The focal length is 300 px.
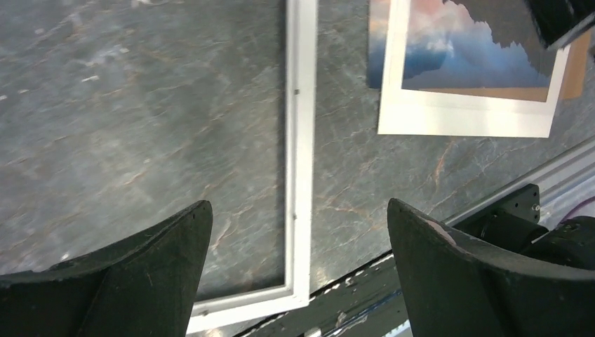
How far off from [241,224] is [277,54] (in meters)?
0.168

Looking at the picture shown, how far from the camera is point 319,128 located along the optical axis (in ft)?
1.025

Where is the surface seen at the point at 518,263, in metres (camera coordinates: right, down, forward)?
(0.053, 0.023, 0.074)

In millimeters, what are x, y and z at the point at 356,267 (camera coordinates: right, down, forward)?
(66, 120, 371)

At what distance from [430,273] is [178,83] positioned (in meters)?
0.240

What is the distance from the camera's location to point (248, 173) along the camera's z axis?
11.65 inches

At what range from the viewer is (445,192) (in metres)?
0.398

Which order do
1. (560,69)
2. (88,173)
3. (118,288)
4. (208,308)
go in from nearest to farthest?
1. (118,288)
2. (88,173)
3. (208,308)
4. (560,69)

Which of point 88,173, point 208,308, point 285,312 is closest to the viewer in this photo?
point 88,173

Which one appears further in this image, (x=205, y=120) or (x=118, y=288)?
(x=205, y=120)

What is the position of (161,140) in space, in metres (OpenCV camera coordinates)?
(-0.122, -0.025, 0.262)

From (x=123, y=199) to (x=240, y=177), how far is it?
0.334 feet

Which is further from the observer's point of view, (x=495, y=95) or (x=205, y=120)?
(x=495, y=95)

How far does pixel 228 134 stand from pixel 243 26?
96 millimetres

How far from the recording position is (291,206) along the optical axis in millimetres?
302

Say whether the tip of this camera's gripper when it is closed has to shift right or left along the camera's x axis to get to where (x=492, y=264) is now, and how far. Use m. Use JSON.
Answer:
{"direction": "right", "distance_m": 0.048}

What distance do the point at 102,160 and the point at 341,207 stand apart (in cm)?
23.5

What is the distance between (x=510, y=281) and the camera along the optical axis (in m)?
0.061

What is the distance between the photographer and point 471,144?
0.396 m

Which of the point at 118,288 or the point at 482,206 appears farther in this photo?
the point at 482,206

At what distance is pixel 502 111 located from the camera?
1.320 ft

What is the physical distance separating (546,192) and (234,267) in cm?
48.9

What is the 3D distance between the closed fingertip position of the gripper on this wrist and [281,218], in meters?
0.175

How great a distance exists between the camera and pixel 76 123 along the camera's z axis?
0.236 meters

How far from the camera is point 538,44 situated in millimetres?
398

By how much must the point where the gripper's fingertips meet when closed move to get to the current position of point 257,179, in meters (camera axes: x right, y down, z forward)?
(-0.043, -0.009, 0.151)

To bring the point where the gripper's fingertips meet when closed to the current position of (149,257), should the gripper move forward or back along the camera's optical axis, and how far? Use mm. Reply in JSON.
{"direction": "back", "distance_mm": 62}
